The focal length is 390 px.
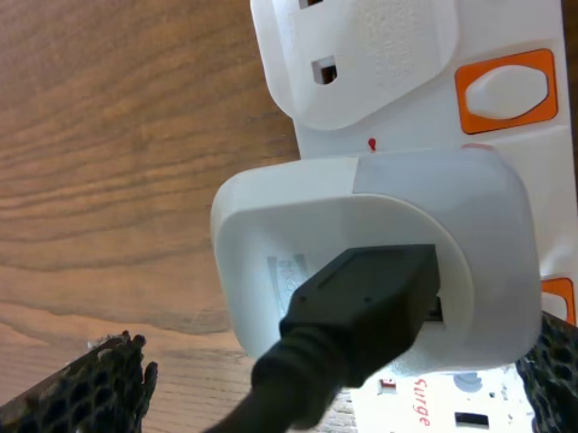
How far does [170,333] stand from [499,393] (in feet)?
0.47

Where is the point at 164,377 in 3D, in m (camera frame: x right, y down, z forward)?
(-0.062, 0.080, 0.199)

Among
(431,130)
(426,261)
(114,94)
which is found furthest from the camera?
(114,94)

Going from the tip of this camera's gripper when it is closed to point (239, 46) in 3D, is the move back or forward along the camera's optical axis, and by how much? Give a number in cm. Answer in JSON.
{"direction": "forward", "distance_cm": 4.1}

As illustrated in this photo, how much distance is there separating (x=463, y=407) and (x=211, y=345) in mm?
112

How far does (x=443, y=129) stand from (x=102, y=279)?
17.8cm

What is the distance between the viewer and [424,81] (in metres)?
0.09

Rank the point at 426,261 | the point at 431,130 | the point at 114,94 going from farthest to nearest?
the point at 114,94
the point at 431,130
the point at 426,261

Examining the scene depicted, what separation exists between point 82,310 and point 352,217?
0.641 feet

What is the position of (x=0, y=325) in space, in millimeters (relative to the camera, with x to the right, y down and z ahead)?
(-181, 69, 256)

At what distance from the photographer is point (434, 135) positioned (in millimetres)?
91

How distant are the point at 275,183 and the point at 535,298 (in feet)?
0.17

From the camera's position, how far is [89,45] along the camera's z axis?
0.17m

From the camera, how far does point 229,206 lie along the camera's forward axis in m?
0.09

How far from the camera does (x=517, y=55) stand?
0.08m

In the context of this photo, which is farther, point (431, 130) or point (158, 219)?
point (158, 219)

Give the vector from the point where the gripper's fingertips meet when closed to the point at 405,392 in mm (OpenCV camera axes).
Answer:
(28, 17, 17)

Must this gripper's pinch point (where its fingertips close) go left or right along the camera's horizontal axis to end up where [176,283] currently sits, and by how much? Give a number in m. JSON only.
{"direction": "left", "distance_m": 0.056}

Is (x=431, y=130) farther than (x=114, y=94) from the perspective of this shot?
No

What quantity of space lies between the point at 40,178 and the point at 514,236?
0.21m

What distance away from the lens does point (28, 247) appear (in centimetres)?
22.1

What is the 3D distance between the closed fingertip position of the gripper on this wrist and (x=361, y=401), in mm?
39

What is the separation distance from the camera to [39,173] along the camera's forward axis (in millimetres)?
201

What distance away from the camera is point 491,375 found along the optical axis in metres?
0.10

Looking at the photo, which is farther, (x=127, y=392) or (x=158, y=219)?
(x=158, y=219)

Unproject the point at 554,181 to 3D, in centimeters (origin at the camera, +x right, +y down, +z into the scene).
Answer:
(6.2, -0.8, 8.6)

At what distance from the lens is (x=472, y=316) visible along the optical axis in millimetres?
65
